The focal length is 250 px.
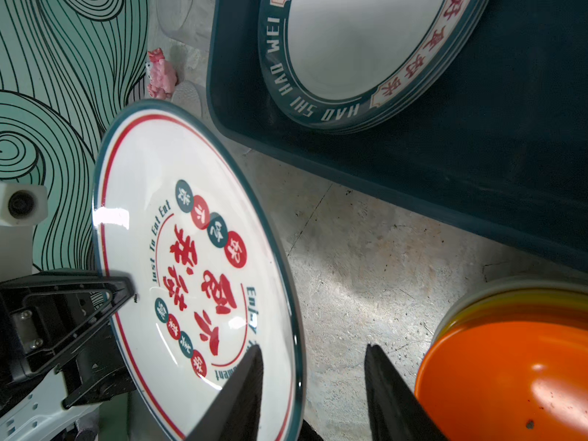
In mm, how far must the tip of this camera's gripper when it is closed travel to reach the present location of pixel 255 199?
60

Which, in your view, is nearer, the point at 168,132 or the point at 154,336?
the point at 168,132

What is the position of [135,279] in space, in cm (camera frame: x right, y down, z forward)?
(-12.2, 4.3, 20.3)

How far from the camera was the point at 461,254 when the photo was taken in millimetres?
179

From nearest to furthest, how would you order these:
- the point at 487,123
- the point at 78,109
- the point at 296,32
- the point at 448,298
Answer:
the point at 487,123, the point at 448,298, the point at 296,32, the point at 78,109

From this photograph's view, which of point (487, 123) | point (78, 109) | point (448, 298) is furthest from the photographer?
point (78, 109)

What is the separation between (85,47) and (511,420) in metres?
0.74

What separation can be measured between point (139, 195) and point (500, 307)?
0.691 ft

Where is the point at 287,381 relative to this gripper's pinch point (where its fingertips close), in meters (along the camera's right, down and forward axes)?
(-0.008, 0.012, 0.007)

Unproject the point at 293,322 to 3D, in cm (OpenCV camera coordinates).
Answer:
(0.0, 3.5, 9.1)

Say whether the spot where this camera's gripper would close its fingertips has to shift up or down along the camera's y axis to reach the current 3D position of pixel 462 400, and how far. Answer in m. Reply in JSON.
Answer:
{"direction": "down", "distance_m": 0.037}

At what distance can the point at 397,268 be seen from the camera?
0.21 metres

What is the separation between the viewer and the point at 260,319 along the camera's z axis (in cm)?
11.8

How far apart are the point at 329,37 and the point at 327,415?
352 mm

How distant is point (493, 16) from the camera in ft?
0.51

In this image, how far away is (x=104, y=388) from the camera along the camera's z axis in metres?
0.34

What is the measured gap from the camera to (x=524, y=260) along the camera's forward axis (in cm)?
15.5

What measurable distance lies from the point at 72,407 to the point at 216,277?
36.2 centimetres

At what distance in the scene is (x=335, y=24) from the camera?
0.20 m

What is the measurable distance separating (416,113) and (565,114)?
0.284 ft

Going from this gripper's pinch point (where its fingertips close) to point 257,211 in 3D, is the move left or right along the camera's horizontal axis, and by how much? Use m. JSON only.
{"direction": "left", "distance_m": 0.019}

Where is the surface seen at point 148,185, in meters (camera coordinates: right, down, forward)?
(-0.091, -0.021, 0.164)

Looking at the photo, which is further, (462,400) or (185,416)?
(185,416)

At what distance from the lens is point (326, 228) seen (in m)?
0.26

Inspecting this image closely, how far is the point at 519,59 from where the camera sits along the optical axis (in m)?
0.15

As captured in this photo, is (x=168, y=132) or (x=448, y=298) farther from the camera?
(x=448, y=298)

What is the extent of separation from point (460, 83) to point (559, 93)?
0.06 meters
